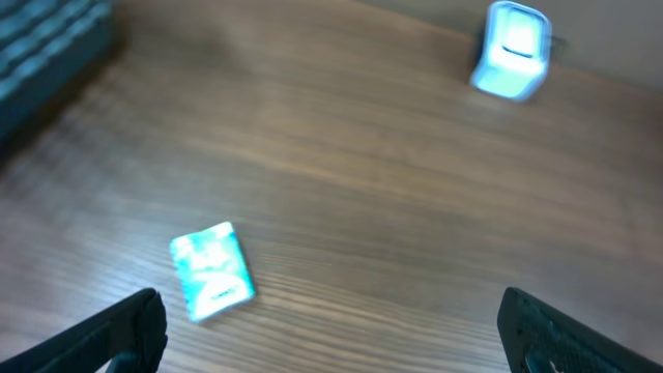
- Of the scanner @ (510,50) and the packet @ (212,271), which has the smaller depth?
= packet
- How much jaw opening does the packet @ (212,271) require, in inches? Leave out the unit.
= 2.2
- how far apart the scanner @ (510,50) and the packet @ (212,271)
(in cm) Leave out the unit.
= 50.4
